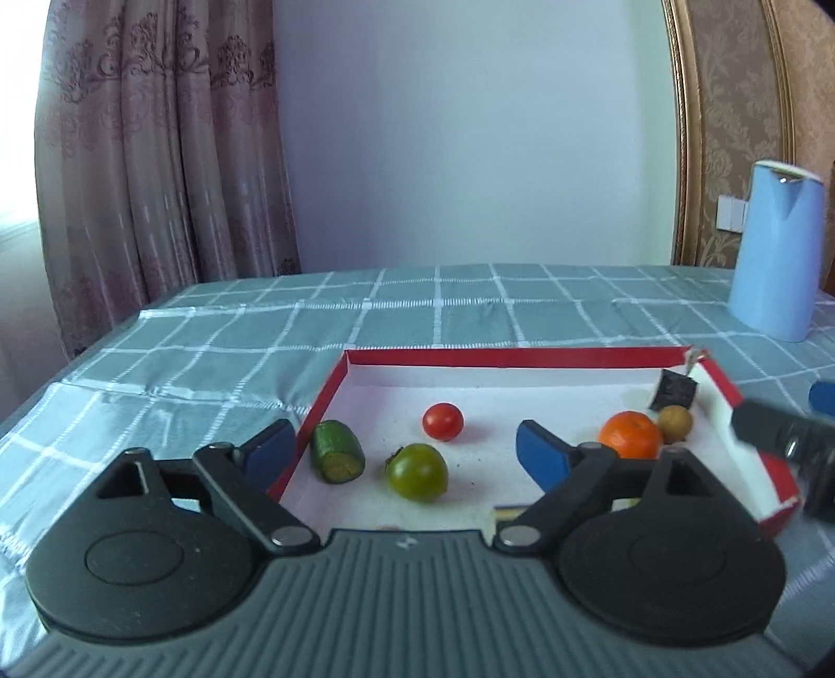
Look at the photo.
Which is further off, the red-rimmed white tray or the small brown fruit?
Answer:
The red-rimmed white tray
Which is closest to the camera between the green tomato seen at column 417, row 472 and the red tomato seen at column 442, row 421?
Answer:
The green tomato
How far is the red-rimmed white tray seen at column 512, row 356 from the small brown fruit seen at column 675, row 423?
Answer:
0.143 m
